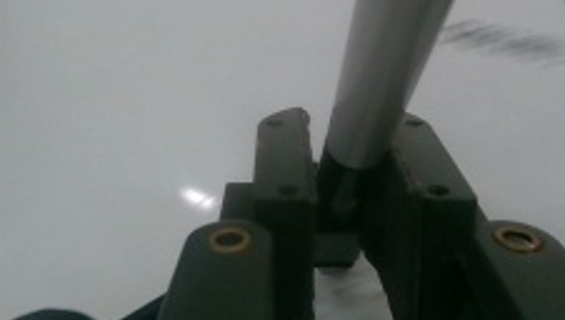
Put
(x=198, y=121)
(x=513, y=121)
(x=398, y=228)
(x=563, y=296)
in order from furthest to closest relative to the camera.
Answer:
(x=198, y=121) → (x=513, y=121) → (x=398, y=228) → (x=563, y=296)

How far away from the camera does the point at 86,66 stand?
0.554 ft

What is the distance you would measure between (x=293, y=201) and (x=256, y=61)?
0.263 feet

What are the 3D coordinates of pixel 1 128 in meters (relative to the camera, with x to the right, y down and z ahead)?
(-0.088, -0.010, 0.171)

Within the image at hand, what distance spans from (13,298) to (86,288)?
22 millimetres

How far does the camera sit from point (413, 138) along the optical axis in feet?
0.300

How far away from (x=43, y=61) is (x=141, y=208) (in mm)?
68

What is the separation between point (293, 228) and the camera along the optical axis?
78 mm

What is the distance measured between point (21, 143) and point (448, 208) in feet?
0.451

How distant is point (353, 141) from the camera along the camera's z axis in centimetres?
8.2

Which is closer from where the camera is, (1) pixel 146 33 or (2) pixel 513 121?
(2) pixel 513 121

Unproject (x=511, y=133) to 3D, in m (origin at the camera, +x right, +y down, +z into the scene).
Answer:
(0.054, -0.006, 0.127)

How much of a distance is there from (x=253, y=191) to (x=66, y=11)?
0.438 ft

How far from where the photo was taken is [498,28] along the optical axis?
13.6 cm

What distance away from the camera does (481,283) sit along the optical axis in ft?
0.225

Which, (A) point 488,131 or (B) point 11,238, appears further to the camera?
(B) point 11,238

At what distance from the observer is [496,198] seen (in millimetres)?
123

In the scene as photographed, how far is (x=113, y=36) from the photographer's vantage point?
0.170 metres

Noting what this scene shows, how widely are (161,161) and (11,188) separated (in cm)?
4.9

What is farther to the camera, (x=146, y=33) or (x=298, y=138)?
(x=146, y=33)

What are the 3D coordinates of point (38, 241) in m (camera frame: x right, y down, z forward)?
(-0.067, 0.022, 0.152)

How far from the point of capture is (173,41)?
0.161 metres

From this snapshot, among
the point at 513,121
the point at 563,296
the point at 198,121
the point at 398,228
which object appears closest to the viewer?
the point at 563,296
